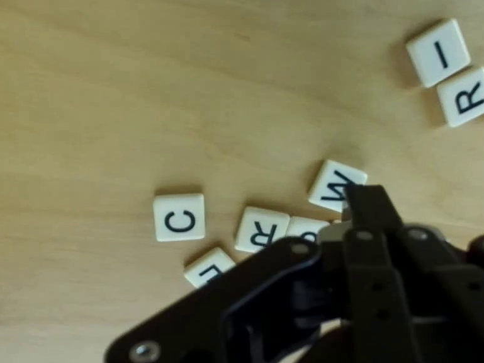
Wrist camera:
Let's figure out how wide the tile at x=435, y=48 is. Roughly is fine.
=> 2 centimetres
